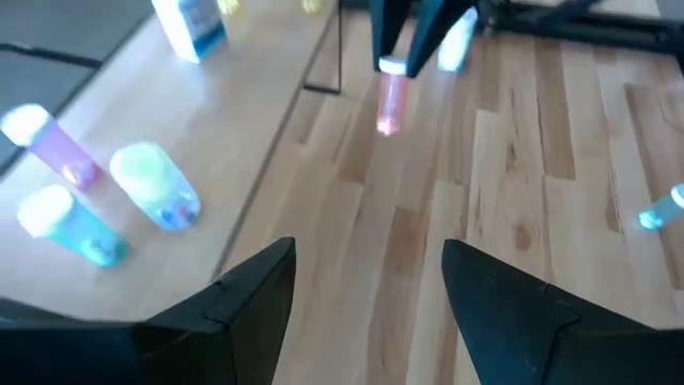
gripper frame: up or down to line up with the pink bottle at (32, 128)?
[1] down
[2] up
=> 2
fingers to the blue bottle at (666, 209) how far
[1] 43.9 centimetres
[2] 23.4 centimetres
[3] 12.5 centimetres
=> 1
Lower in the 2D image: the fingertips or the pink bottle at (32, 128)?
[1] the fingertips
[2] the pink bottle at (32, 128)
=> 1
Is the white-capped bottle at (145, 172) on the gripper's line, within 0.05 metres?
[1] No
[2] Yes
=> 1
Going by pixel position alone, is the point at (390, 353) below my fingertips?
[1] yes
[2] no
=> 1
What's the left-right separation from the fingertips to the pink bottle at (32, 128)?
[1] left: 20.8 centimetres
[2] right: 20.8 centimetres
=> 1
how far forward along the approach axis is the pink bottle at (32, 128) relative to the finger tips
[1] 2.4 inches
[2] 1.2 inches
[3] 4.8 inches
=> 3
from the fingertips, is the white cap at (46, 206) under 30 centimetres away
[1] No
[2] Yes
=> 2
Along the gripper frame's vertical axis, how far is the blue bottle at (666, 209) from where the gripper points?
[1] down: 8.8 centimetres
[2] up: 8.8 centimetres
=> 1
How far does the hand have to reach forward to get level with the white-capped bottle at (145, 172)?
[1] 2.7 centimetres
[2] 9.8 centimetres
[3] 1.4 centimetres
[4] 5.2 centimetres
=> 2
